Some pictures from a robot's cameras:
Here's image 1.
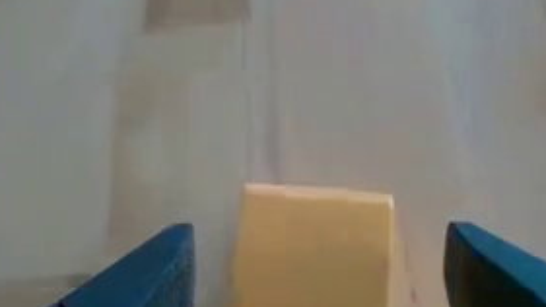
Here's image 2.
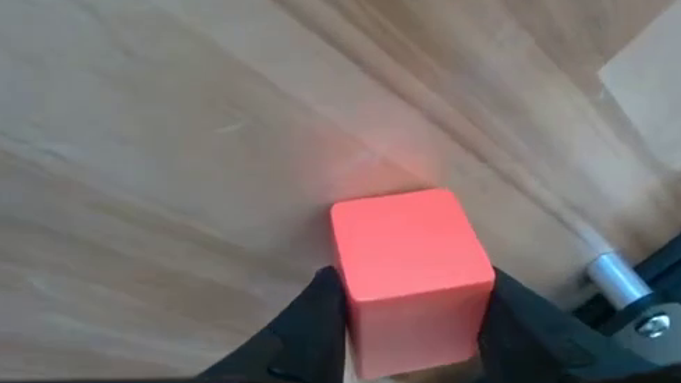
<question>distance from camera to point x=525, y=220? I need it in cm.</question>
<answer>13.0</answer>
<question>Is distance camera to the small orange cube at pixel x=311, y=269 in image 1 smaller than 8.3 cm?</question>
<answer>no</answer>
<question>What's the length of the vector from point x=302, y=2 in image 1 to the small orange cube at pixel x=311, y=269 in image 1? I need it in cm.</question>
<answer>8.8</answer>
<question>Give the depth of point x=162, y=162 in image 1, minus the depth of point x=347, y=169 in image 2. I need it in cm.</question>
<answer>5.9</answer>
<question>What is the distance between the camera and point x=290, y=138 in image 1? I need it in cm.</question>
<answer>16.4</answer>
